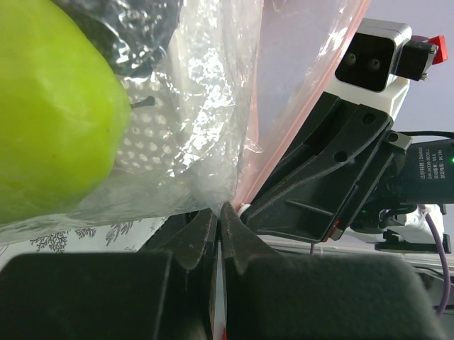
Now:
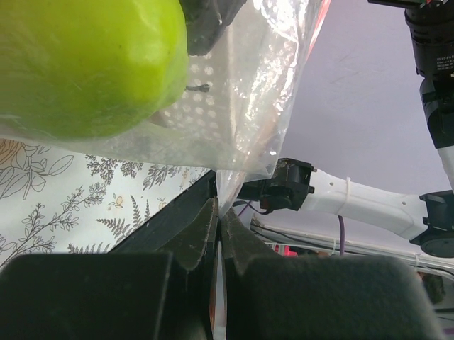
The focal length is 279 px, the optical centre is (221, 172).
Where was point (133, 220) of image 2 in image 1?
hidden
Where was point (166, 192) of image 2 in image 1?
[135, 239]
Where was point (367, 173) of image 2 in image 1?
hidden
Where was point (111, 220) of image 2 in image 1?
hidden
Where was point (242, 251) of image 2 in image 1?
on the gripper
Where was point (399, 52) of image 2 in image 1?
hidden
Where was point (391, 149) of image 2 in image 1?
hidden
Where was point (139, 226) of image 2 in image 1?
hidden
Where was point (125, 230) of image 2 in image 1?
hidden
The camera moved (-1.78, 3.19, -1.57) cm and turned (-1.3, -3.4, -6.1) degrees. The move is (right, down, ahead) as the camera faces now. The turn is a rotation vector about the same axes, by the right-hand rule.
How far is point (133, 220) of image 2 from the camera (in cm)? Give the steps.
Match in image 1: hidden, so can't triangulate
Depth ≈ 25.9 cm
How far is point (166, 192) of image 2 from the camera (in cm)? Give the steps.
Match in image 1: (135, 239)
Lens distortion: small
With the camera's turn undone = (135, 239) rotated by (1.3, 3.4, 6.1) degrees = (147, 223)
Shift in y = 223 - 192 = 31 px
Pixels from centre = 223 - 172 = 51 px
Depth = (focal length * move down - pixels from centre * move ahead) / shift = (279 * 3.19 - 51 * (-1.57)) / 31 = (890.01 - (-80.07)) / 31 = 970.08 / 31 = 31.3 cm
